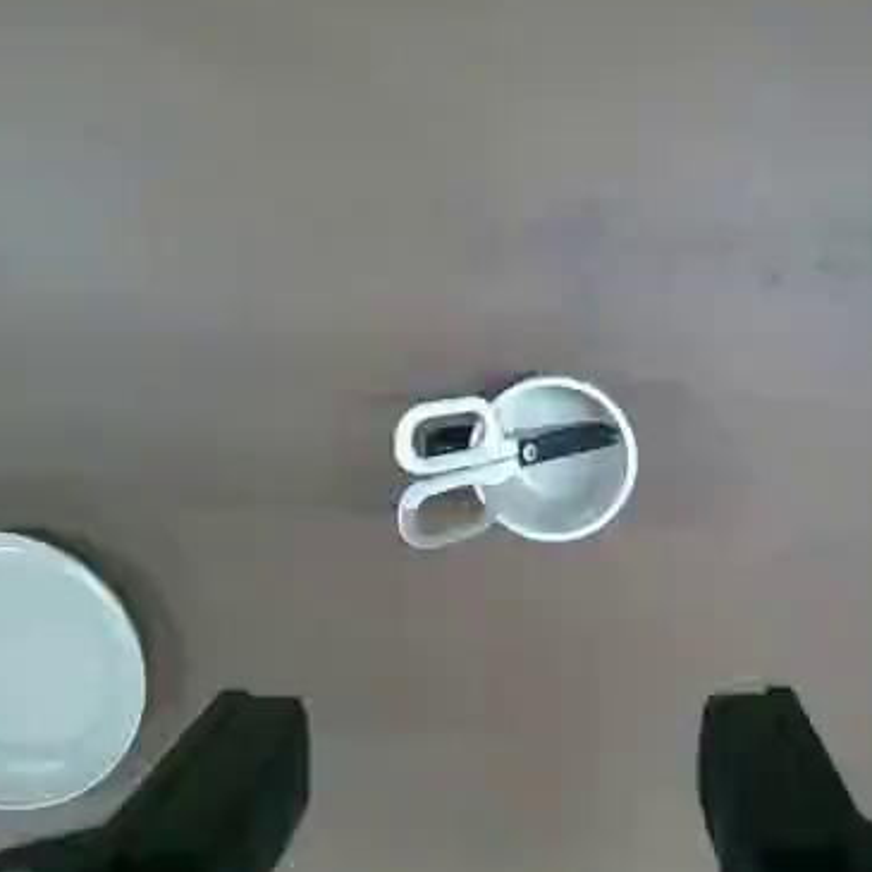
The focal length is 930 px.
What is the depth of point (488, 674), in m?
0.64
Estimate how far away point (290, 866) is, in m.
0.66
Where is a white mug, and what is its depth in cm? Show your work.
Position in the image: (553, 502)
Edge pixels: (512, 384), (519, 532)
Span in pixels = sqrt((519 - 512)^2 + (532 - 384)^2) = 148 px
Actual span ≈ 9.1 cm
Depth = focal length * actual span / span in pixels = 930 * 9.1 / 148 = 57.2 cm
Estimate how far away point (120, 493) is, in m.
0.63
